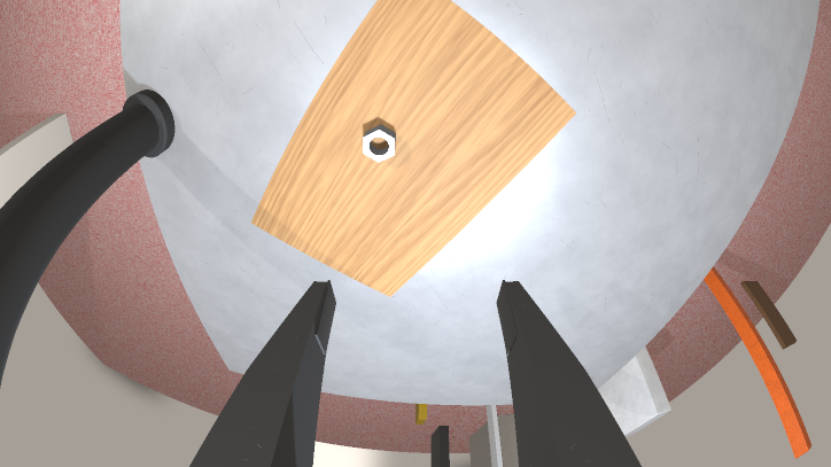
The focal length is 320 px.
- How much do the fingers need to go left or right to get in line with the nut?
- The sideways correction needed to align the end effector with the nut is 40 mm to the left.
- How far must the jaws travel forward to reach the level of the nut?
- The forward offset of the nut from the gripper's fingertips along the gripper's pointing direction is 218 mm.
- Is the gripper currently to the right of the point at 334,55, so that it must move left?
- Yep
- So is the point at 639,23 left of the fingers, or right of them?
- In this image, the point at 639,23 sits on the gripper's right.
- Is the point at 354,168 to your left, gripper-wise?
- Yep
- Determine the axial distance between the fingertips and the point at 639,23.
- Ignoring sideways offset, the point at 639,23 is ahead of the fingertips along the tool axis by 227 mm.
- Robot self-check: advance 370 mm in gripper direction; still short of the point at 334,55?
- Nope
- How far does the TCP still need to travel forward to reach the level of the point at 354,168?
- Depth-wise, along the approach, the point at 354,168 lies in front of the fingers by 226 mm.
